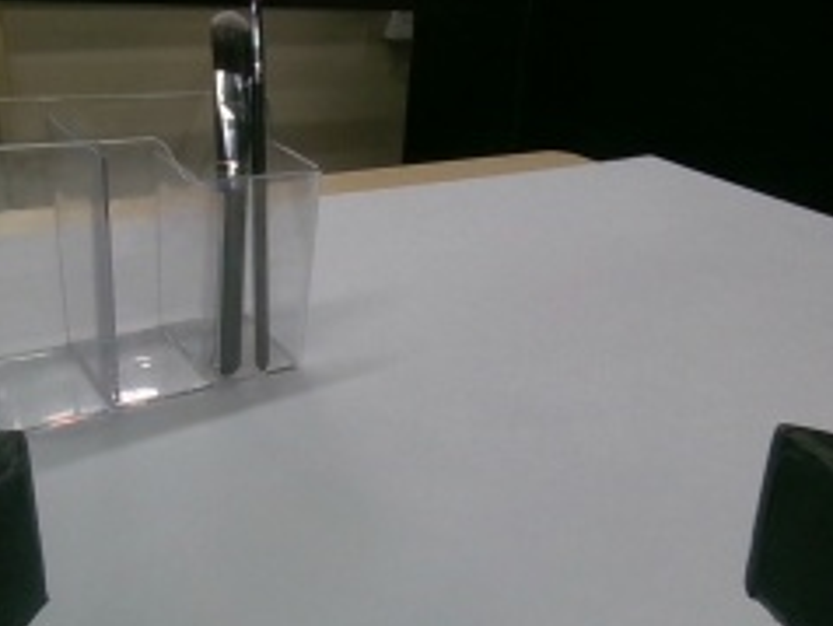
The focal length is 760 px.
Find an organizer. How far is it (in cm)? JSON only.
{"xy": [99, 229], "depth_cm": 24.4}
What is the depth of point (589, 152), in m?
1.378
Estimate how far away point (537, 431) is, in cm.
30.3
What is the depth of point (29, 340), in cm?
25.2
